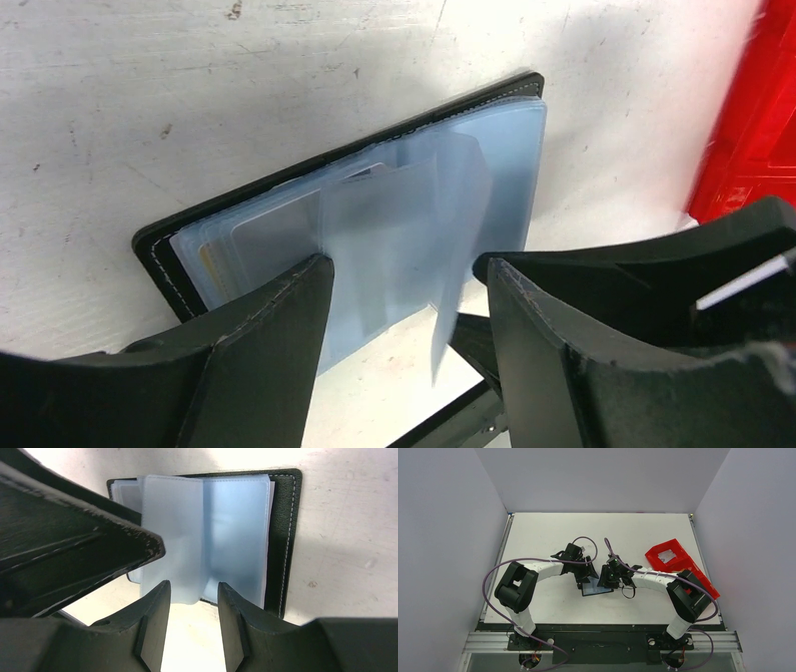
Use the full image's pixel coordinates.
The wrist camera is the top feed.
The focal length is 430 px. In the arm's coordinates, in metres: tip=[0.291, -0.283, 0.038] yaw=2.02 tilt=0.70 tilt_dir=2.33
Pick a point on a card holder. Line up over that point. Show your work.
Card holder: pixel (351, 185)
Where the gripper would land: (372, 231)
Offset right in the picture ≈ -0.007 m
Offset up in the picture ≈ 0.023 m
Picture right, in the arm's axes = (cos(yaw), sin(yaw)) = (cos(2.02), sin(2.02)) = (-0.434, 0.901)
Picture up, in the arm's axes = (-sin(yaw), cos(yaw)) = (-0.901, -0.434)
Move = offset right · picture right + offset up · picture up = -0.007 · (-0.434, 0.901) + 0.023 · (-0.901, -0.434) = (-0.018, -0.016) m
New position = tip + move = (0.291, -0.283) + (-0.018, -0.016) = (0.273, -0.299) m
Length of the move = √((-0.018)² + (-0.016)²) = 0.024 m
Lined up to begin with (within 0.02 m)? 0.024 ≥ 0.02, so no
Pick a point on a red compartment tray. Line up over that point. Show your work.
Red compartment tray: pixel (791, 100)
Where the gripper would land: (372, 231)
Offset right in the picture ≈ 0.346 m
Offset up in the picture ≈ -0.030 m (as if seen from straight overhead; perspective puts the point's pixel above the landing spot)
Picture right, in the arm's axes = (cos(yaw), sin(yaw)) = (cos(2.02), sin(2.02)) = (-0.434, 0.901)
Picture up, in the arm's axes = (-sin(yaw), cos(yaw)) = (-0.901, -0.434)
Move = offset right · picture right + offset up · picture up = 0.346 · (-0.434, 0.901) + (-0.030) · (-0.901, -0.434) = (-0.123, 0.325) m
New position = tip + move = (0.291, -0.283) + (-0.123, 0.325) = (0.168, 0.042) m
Length of the move = √((-0.123)² + 0.325²) = 0.347 m
Lined up to begin with (within 0.02 m)? 0.347 ≥ 0.02, so no
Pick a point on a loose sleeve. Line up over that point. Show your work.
Loose sleeve: pixel (462, 230)
Where the gripper would land: (372, 231)
Offset right in the picture ≈ 0.043 m
Offset up in the picture ≈ -0.020 m
Picture right, in the arm's axes = (cos(yaw), sin(yaw)) = (cos(2.02), sin(2.02)) = (-0.434, 0.901)
Picture up, in the arm's axes = (-sin(yaw), cos(yaw)) = (-0.901, -0.434)
Move = offset right · picture right + offset up · picture up = 0.043 · (-0.434, 0.901) + (-0.020) · (-0.901, -0.434) = (-0.001, 0.047) m
New position = tip + move = (0.291, -0.283) + (-0.001, 0.047) = (0.290, -0.236) m
Length of the move = √((-0.001)² + 0.047²) = 0.047 m
Lined up to begin with (within 0.02 m)? 0.047 ≥ 0.02, so no
